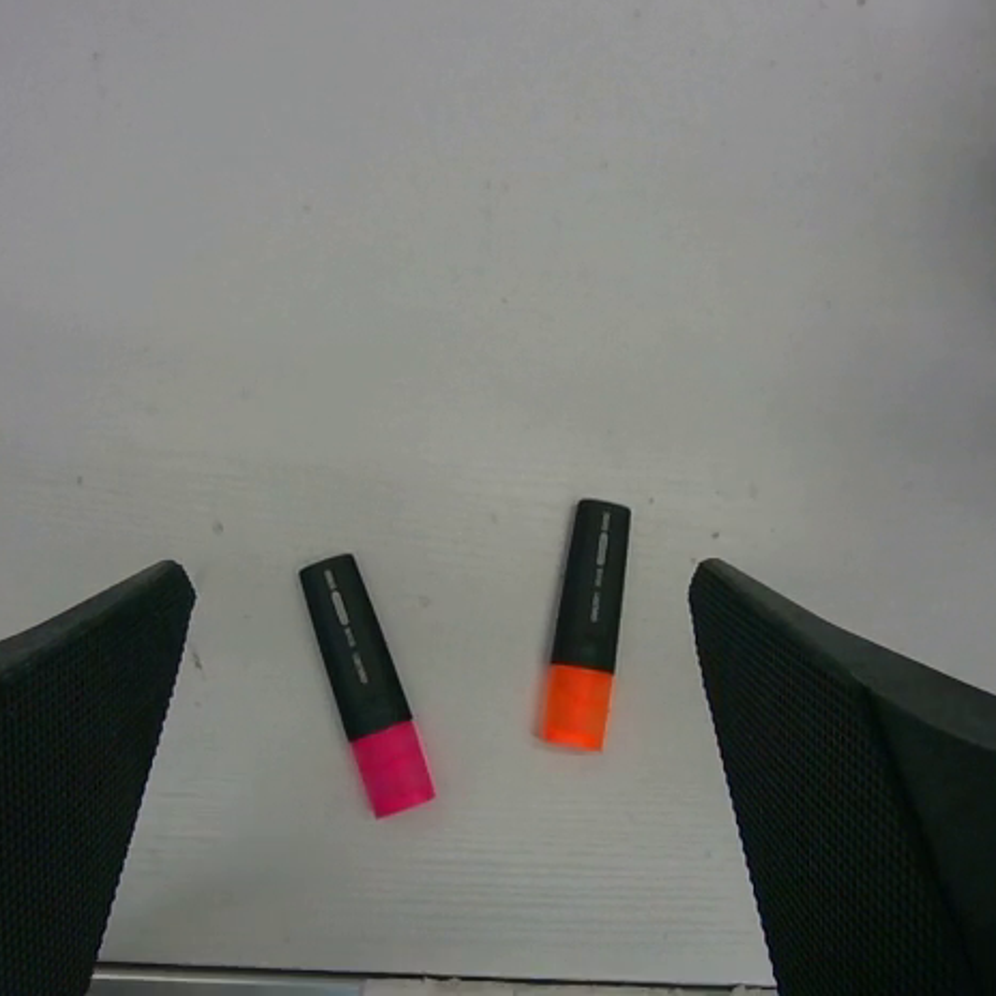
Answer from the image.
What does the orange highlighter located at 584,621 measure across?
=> approximately 0.026 meters
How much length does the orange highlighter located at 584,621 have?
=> approximately 0.104 meters
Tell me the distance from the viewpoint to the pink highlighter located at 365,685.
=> approximately 0.334 meters
